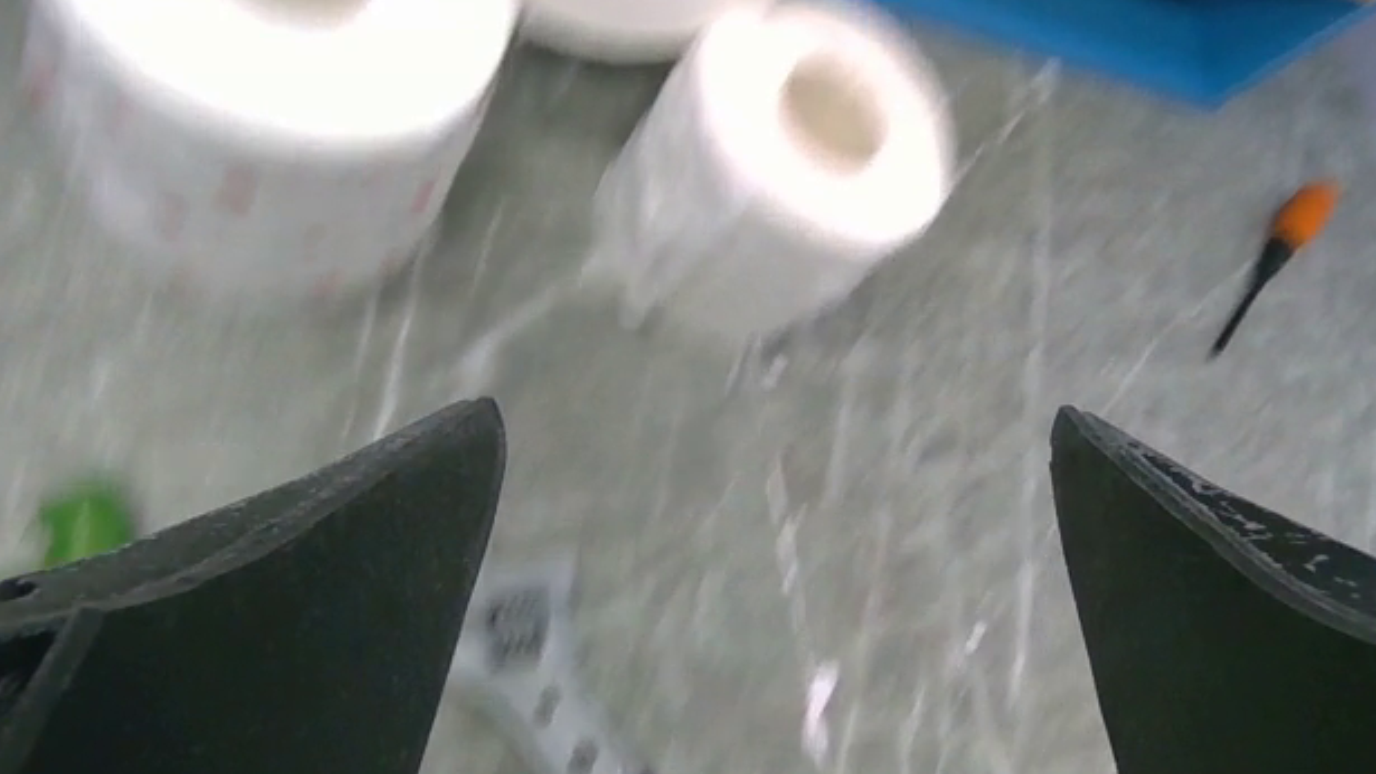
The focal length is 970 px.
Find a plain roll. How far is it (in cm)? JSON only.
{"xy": [777, 177], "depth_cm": 31.1}
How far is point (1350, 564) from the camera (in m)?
0.088
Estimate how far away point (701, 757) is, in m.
0.338
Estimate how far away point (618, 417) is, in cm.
36.7
